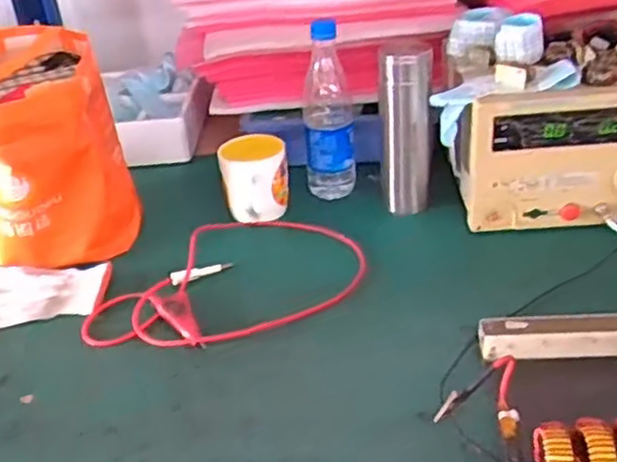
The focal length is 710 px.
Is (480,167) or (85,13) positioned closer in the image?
(480,167)

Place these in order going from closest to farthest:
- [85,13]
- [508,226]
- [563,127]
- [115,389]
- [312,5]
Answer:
[115,389]
[563,127]
[508,226]
[312,5]
[85,13]

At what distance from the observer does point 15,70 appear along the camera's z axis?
0.814 metres

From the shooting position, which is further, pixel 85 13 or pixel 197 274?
pixel 85 13

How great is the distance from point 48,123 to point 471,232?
494 mm

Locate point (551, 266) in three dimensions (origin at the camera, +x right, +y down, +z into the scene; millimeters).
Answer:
(269, 40, 788)

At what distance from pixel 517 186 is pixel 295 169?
1.007ft

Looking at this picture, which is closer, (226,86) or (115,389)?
(115,389)

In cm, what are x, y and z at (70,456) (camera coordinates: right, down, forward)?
(-19.9, 18.8, 58.7)

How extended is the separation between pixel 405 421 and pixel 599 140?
395mm

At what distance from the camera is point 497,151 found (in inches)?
31.13

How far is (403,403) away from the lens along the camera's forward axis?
63.0 cm

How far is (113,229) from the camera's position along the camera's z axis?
33.85 inches

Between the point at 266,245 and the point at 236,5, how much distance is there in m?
0.373

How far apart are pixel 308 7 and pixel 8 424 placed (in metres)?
0.680

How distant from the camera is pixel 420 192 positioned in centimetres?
88.7

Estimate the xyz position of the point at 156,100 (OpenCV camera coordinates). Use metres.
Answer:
(-0.243, -0.208, 1.122)

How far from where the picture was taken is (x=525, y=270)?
2.629ft

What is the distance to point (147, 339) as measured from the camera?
706mm

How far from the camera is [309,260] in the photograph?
0.854 meters

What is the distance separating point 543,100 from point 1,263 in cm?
62.1

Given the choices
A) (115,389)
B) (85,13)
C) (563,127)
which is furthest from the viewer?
(85,13)

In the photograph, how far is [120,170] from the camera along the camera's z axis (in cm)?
89.7
